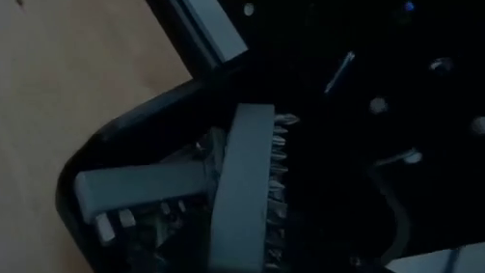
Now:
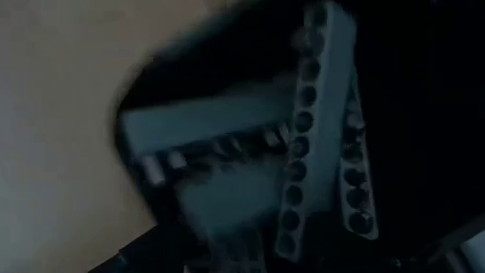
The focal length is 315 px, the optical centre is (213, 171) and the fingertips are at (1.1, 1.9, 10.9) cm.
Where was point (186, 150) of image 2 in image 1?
[135, 211]
